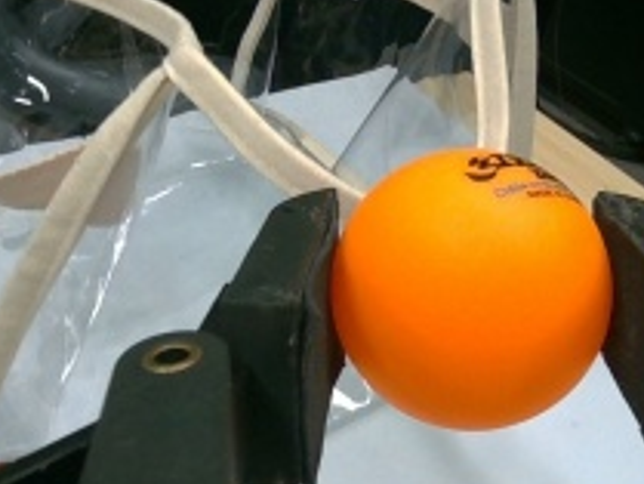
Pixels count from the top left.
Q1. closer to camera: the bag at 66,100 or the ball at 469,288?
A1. The ball.

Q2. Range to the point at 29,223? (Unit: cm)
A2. Approx. 39.4 cm.

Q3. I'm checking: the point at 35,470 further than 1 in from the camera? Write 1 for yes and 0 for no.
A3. 1

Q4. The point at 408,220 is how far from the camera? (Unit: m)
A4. Approx. 0.088 m.

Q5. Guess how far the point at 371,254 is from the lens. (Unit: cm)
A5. Approx. 9.0 cm.

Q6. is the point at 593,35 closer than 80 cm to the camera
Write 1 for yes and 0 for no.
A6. 0

